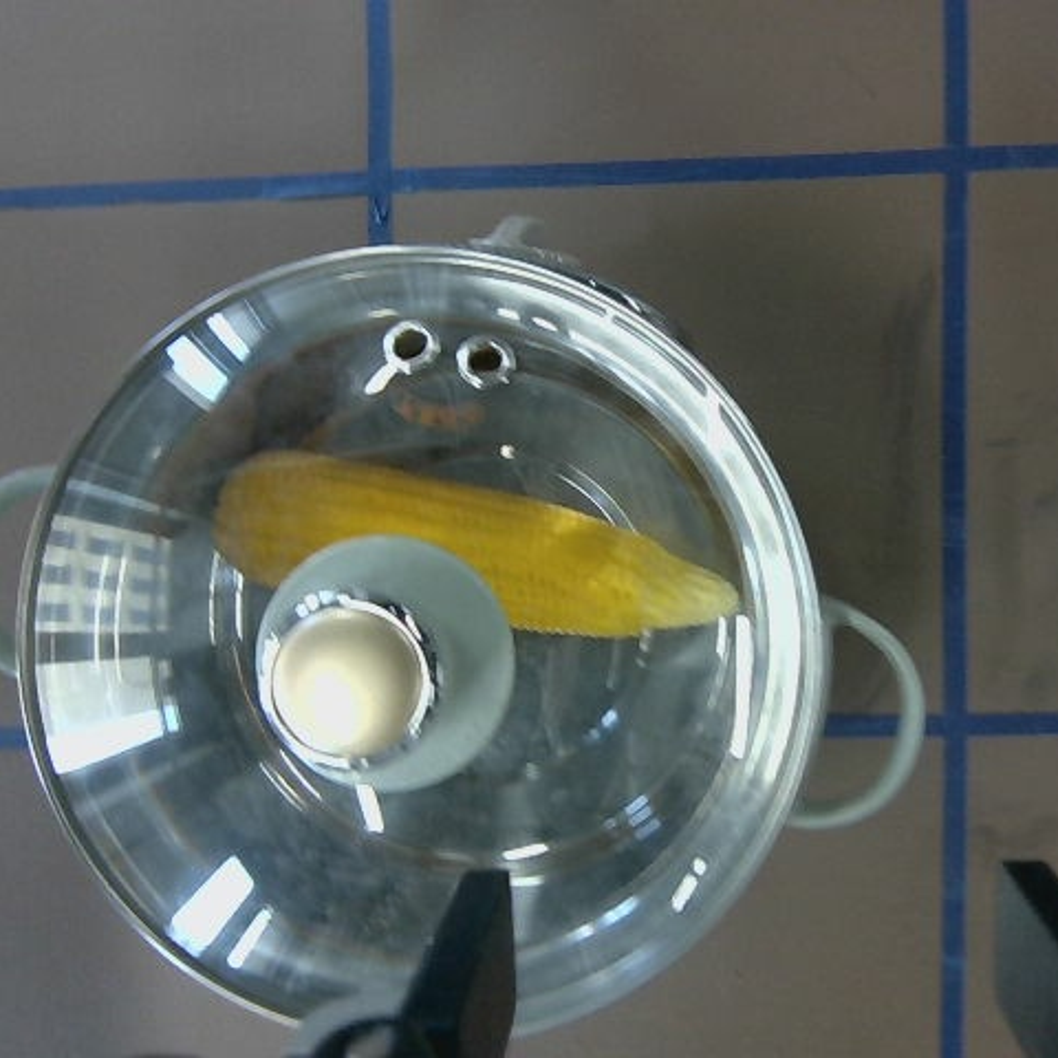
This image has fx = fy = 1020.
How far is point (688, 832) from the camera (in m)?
0.328
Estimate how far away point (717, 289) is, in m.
0.426
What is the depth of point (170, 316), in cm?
43.9
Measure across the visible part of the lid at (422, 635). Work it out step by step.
Physical size: about 23.8 cm
Edges: (24, 613), (821, 658)
Apparent size = sqrt((821 - 24)^2 + (658 - 613)^2) = 798 px
